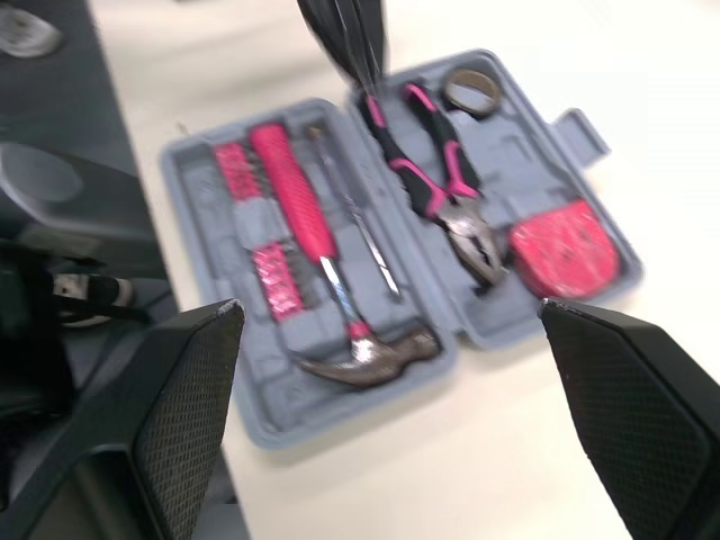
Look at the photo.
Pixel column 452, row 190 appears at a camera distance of 279 millimeters.
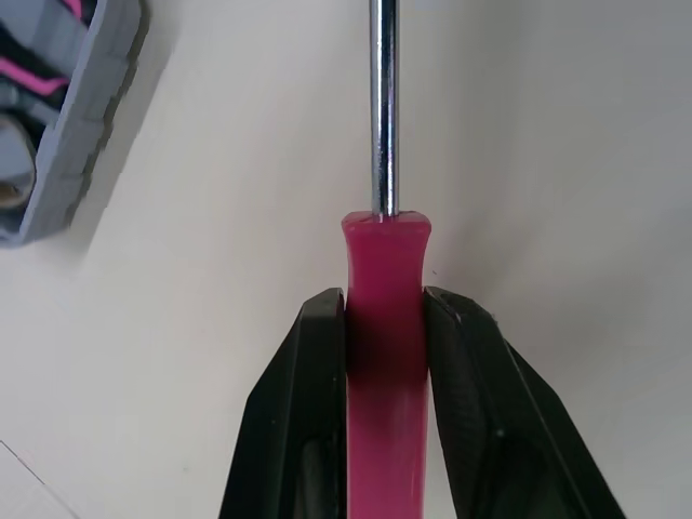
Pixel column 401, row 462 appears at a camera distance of 96 millimeters.
